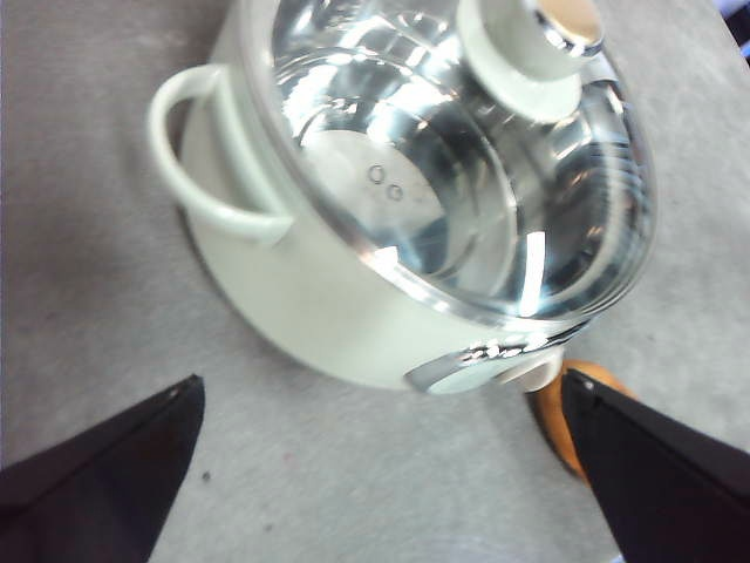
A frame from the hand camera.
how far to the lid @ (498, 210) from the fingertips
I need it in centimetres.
I estimate 26.6 cm.
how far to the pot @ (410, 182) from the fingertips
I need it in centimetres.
I estimate 28.2 cm.
